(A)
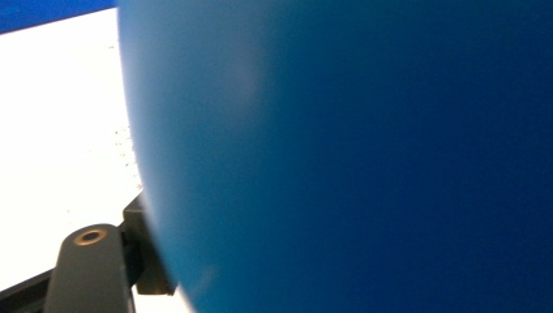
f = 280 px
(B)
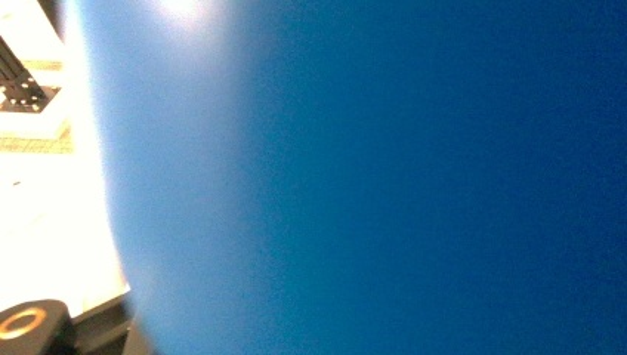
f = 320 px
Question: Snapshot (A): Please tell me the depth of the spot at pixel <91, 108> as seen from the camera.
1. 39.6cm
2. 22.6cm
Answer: 2. 22.6cm

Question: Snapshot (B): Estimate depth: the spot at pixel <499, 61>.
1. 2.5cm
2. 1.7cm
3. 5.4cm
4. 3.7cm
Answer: 4. 3.7cm

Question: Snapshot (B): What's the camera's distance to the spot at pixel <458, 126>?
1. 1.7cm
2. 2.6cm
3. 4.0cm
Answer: 3. 4.0cm

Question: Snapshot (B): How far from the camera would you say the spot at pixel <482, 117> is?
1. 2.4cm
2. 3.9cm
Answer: 2. 3.9cm

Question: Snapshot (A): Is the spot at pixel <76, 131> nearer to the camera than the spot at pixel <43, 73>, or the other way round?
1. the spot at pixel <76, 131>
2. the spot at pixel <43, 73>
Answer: 1. the spot at pixel <76, 131>

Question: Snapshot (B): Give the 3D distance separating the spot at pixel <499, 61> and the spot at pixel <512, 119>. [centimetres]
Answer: 0.7cm

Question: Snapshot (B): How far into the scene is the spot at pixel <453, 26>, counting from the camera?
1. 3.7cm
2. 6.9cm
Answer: 1. 3.7cm

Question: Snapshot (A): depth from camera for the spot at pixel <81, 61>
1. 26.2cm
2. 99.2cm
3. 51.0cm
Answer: 1. 26.2cm

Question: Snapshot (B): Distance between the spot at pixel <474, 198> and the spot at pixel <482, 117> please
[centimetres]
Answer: 1.0cm

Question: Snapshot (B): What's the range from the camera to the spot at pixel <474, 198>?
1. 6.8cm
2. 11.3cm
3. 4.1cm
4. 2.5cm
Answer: 3. 4.1cm

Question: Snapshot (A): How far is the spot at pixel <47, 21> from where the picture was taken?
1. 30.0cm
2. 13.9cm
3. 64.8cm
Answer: 1. 30.0cm

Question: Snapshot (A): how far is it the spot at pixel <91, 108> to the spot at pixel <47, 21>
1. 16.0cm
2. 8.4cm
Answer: 1. 16.0cm

